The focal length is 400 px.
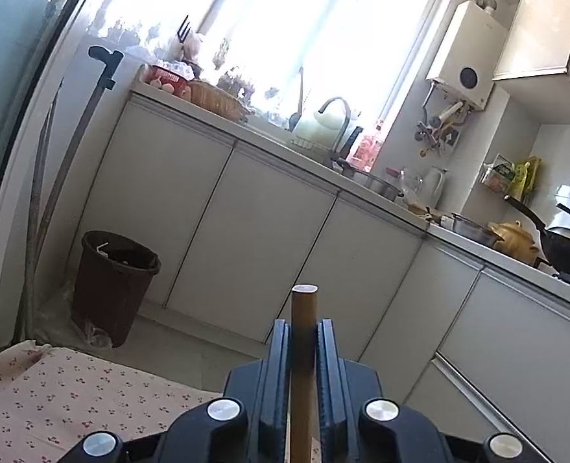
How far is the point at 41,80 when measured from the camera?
36.4 centimetres

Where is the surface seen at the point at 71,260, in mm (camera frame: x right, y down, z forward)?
(-760, 101, 1274)

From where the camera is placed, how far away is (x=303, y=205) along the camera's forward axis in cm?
140.3

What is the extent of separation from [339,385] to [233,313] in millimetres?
1403

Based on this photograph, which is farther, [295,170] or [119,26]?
[295,170]

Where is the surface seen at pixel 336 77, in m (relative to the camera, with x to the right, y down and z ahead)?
(0.261, -0.804, 1.972)

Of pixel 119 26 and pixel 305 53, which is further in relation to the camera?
pixel 305 53

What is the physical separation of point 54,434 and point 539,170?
2.08 m

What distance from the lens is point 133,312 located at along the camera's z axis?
1.16 m

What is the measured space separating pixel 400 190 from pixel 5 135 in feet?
5.13

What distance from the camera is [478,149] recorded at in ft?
5.94

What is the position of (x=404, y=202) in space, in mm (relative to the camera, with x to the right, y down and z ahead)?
(532, -130, 1734)

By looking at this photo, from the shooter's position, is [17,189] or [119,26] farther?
[119,26]

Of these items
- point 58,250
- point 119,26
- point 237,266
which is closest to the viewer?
point 119,26

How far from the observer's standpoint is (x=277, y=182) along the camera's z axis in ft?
4.49

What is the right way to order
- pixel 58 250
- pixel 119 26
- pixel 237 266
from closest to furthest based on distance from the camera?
pixel 119 26 → pixel 58 250 → pixel 237 266

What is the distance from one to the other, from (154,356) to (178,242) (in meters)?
0.40

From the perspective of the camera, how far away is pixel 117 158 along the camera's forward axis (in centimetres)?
125.3

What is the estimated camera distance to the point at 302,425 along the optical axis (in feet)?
0.41

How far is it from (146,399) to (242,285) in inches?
32.36

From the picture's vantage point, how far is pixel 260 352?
1.52m

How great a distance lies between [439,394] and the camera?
1.09m

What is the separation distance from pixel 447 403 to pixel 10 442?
43.19 inches
